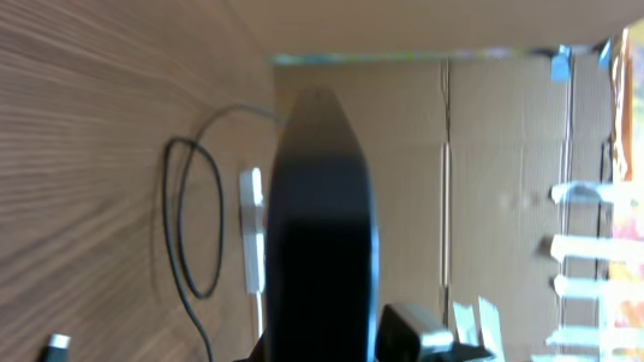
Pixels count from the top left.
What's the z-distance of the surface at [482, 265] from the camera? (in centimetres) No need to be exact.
~104 cm

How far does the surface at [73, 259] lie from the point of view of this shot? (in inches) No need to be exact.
~9 in

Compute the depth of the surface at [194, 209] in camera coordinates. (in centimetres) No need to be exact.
~43 cm

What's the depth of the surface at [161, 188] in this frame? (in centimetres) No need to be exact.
~35 cm

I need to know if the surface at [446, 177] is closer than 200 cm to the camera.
yes

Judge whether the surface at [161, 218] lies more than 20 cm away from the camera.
yes

